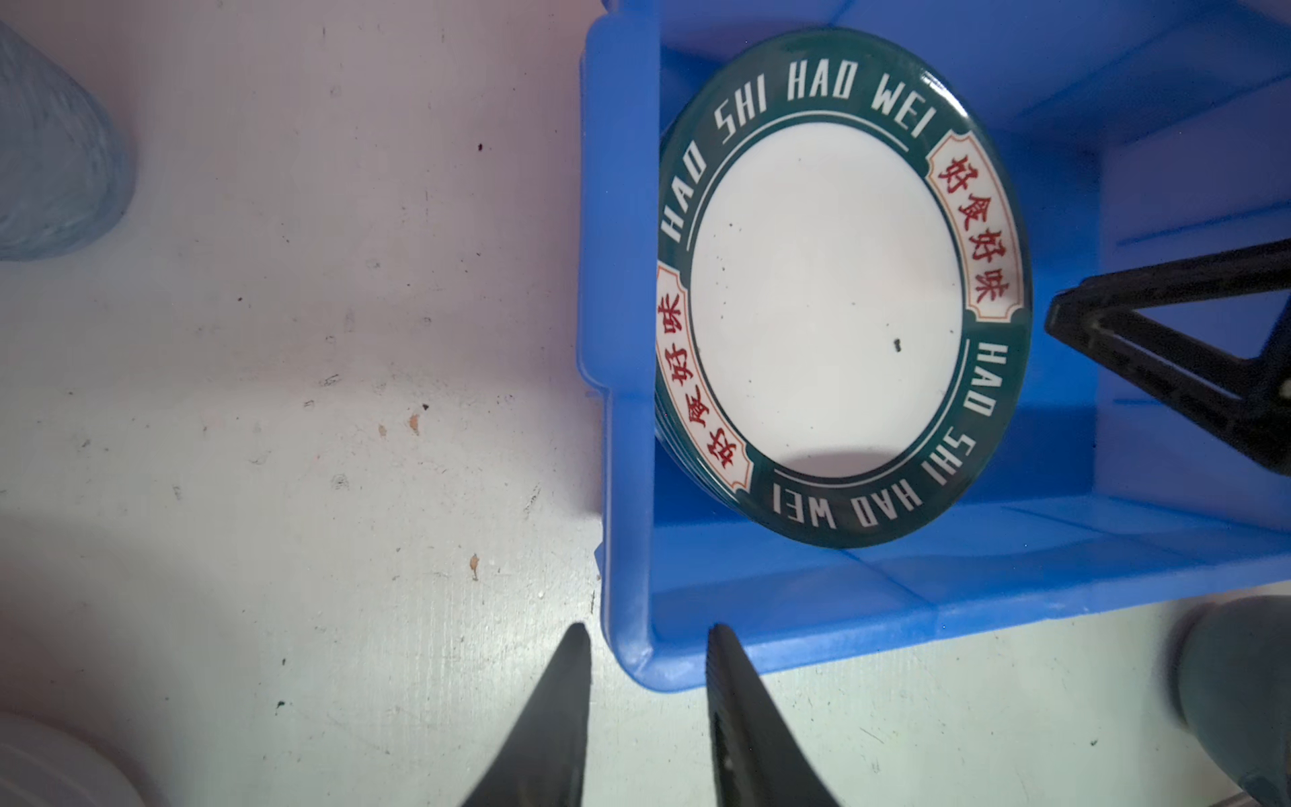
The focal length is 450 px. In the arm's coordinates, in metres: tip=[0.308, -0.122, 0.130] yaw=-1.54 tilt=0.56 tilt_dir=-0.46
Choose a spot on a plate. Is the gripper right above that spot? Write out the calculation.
Plate: pixel (824, 300)
Going straight down, the gripper lands at: (616, 607)
Error right in the picture ≈ 0.113 m
Error up in the picture ≈ 0.096 m
Picture right, in the arm's axes = (cos(yaw), sin(yaw)) = (cos(-1.54), sin(-1.54)) = (0.031, -1.000)
Picture up, in the arm's axes = (-sin(yaw), cos(yaw)) = (1.000, 0.031)
Move = error right * picture right + error up * picture up = 0.113 * (0.031, -1.000) + 0.096 * (1.000, 0.031) = (0.100, -0.110) m
New position = tip + move = (0.308, -0.122) + (0.100, -0.110) = (0.408, -0.232) m
Length of the move = sqrt(0.100^2 + (-0.110)^2) = 0.149 m
Lined up (within 0.02 m)? 0.149 >= 0.02, so no
